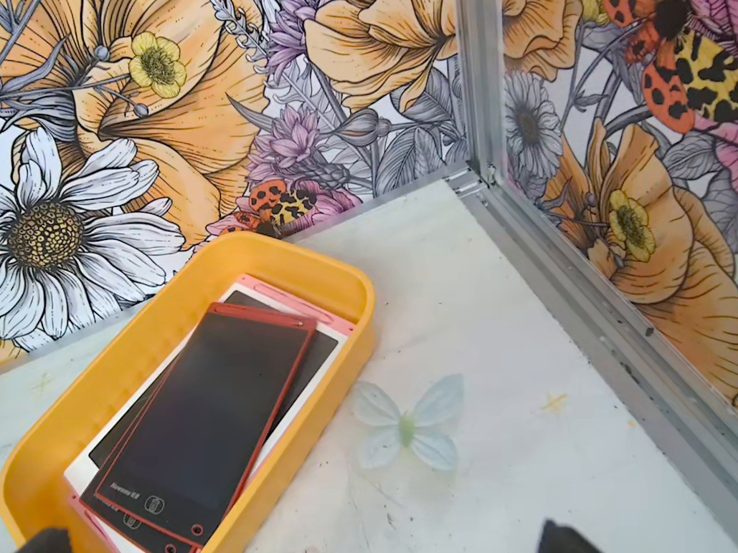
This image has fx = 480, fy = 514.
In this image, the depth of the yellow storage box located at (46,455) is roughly 448 millimetres.
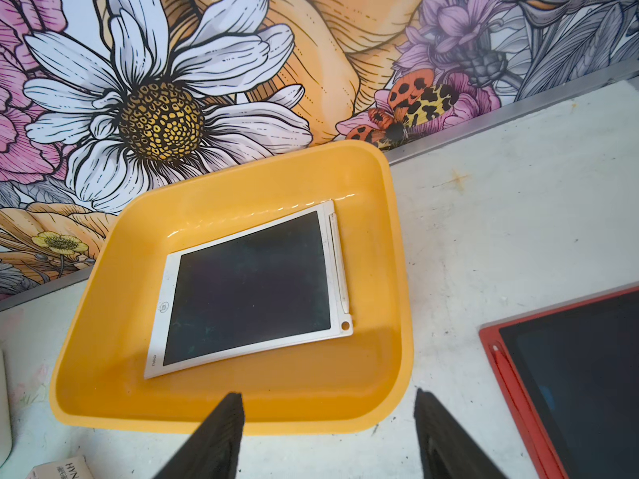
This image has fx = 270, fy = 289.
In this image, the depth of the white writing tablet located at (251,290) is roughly 319 millimetres.
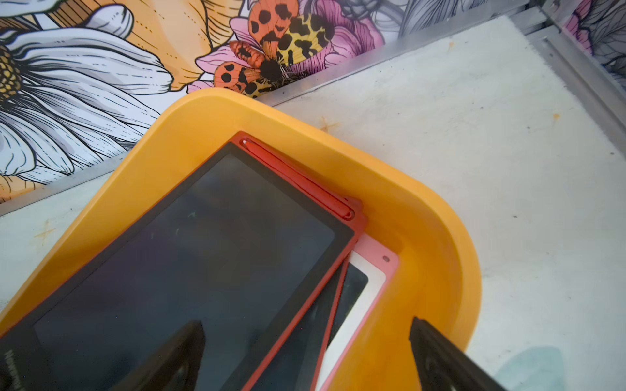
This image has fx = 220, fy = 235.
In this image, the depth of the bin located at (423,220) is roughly 129 millimetres.
